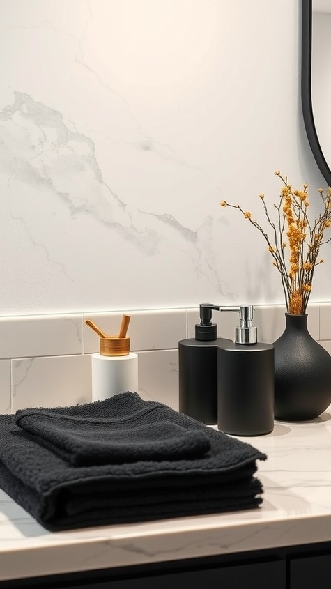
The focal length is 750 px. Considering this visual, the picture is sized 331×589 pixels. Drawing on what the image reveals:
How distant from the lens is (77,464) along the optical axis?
0.81 m

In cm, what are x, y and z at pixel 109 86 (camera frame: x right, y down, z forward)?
(-10, -37, 132)

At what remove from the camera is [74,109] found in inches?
51.2

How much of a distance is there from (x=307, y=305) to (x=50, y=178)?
547 millimetres

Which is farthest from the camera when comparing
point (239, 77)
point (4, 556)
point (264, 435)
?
point (239, 77)

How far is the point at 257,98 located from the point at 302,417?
60 cm

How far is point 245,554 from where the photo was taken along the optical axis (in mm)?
824

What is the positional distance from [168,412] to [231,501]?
204 mm

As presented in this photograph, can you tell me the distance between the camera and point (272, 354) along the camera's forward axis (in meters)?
1.15

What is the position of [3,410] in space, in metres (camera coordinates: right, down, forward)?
(-0.27, 0.19, 1.27)

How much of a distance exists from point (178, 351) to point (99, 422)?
0.32 metres

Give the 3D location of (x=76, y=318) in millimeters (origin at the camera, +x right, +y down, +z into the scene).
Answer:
(-154, 41, 1296)

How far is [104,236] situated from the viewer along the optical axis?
1.33m

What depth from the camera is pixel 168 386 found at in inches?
53.9

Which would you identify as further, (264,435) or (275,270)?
(275,270)

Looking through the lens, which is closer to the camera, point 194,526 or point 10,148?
point 194,526

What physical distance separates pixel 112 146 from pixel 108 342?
0.36 m

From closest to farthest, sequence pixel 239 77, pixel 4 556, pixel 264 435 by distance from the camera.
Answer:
pixel 4 556 → pixel 264 435 → pixel 239 77

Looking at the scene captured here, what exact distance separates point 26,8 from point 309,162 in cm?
59

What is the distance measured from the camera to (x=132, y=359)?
1211mm

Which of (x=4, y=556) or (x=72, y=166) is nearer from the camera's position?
(x=4, y=556)

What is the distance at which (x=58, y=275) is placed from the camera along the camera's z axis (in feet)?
4.27

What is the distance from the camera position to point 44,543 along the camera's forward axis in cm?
75
